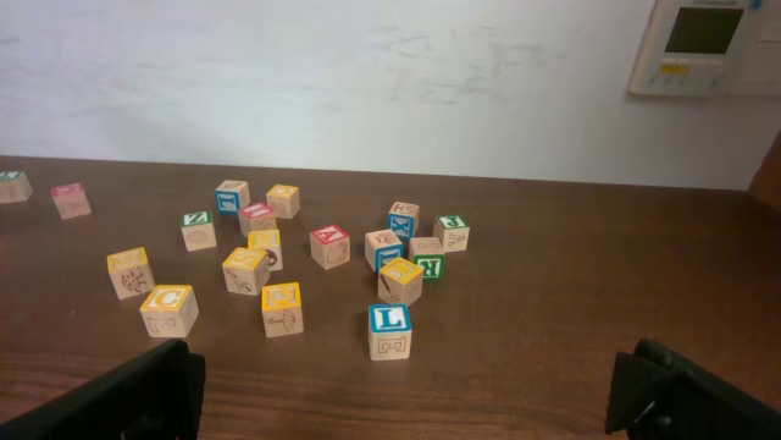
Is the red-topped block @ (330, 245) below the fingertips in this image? No.
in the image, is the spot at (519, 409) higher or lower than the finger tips Lower.
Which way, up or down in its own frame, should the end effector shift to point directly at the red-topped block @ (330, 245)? Down.
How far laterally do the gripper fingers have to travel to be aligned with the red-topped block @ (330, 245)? 6 cm left.
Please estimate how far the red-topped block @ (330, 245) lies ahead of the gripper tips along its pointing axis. Around 28 cm.
